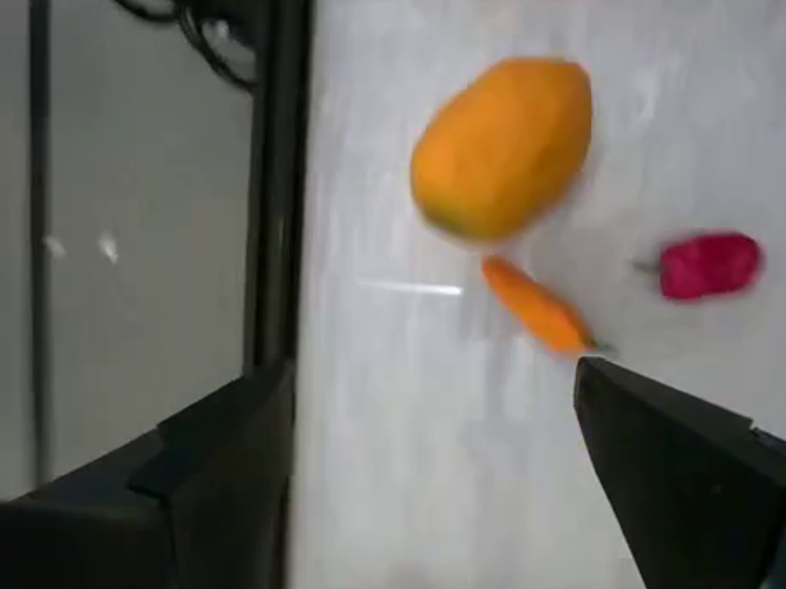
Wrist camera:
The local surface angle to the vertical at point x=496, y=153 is 76°.
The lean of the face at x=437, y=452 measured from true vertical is 90°.
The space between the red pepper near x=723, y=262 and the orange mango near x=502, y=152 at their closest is 3.9 cm.
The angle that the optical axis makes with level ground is 73°.
